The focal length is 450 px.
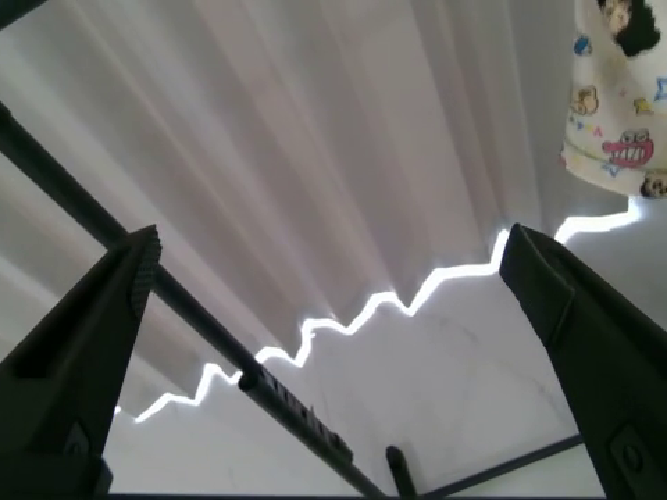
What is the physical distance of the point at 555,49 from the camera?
863mm

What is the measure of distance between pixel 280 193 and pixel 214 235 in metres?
0.172

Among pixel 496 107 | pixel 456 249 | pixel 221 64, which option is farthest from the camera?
pixel 456 249

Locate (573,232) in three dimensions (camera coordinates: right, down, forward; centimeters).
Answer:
(61.0, -4.4, 121.2)

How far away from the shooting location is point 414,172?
98.1cm

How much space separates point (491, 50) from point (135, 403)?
128.8 centimetres

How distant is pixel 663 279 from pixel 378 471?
0.783 metres

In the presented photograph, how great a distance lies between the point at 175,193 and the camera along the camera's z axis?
86.5 centimetres

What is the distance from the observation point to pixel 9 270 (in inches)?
34.53

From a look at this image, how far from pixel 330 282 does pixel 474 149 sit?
462 mm

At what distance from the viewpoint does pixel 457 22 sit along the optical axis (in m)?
0.779

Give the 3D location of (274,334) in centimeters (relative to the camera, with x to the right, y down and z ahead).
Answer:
(-16.8, 23.4, 124.7)

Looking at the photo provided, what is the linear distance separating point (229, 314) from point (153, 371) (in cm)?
29.6

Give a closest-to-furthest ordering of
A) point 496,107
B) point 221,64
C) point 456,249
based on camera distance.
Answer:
point 221,64 < point 496,107 < point 456,249

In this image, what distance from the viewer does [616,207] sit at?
1.194 m

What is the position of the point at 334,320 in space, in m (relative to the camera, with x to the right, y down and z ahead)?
(-0.003, 0.197, 1.273)

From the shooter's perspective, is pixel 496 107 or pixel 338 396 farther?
pixel 338 396

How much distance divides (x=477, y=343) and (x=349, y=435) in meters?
0.388

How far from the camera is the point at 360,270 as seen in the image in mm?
1151

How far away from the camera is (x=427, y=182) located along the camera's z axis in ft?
3.307

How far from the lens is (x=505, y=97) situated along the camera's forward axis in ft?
2.978

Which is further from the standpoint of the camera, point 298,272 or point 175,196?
point 298,272

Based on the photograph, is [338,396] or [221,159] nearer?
[221,159]
